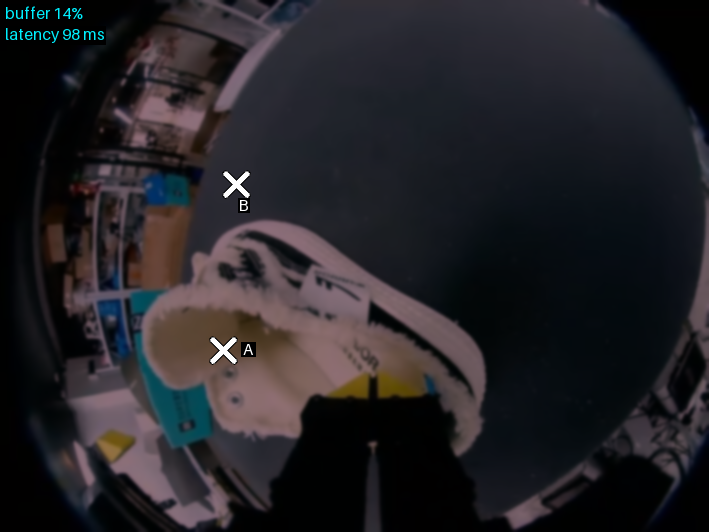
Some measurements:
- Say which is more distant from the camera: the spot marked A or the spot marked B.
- the spot marked B
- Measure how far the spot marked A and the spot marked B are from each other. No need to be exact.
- about 253 millimeters
